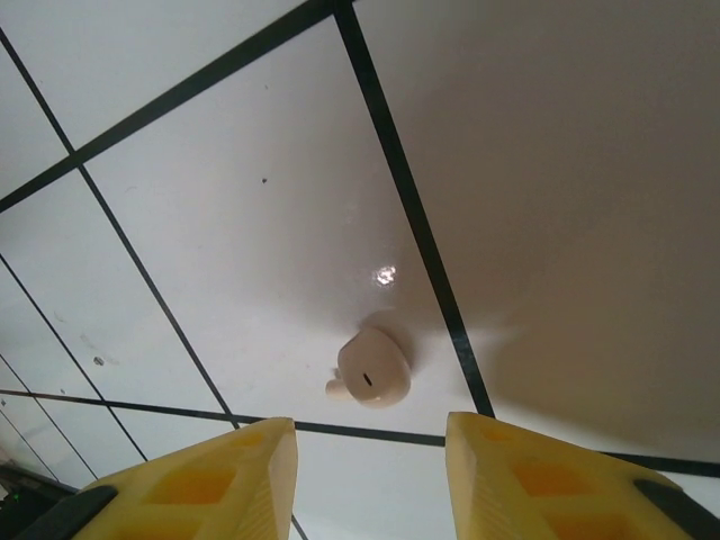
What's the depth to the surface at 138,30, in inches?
3.8
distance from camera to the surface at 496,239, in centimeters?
8.0
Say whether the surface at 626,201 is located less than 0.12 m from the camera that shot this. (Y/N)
Y
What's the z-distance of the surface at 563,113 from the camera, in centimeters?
6.5
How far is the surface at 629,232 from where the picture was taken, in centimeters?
6.9
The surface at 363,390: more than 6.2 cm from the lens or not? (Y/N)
Y
